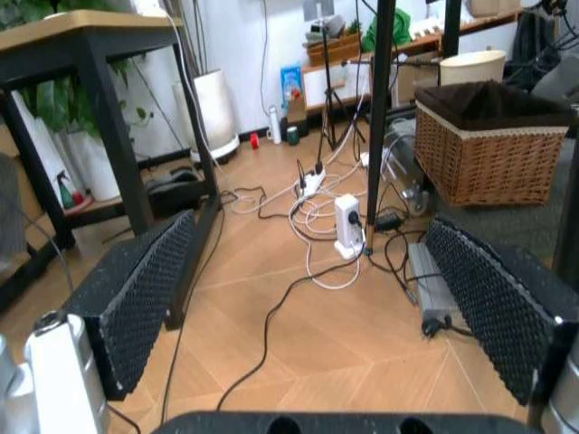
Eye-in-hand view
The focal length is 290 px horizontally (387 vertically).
camera proximity the surface at (70,169) vs the surface at (383,86):
the surface at (383,86)
estimated depth of the surface at (476,185):
0.890 metres
deeper of the surface at (433,173) and the surface at (230,17):
the surface at (230,17)
distance between the surface at (476,185) and the surface at (230,17):
2.060 metres
lens-to-surface at (380,96) distance:
0.838 metres
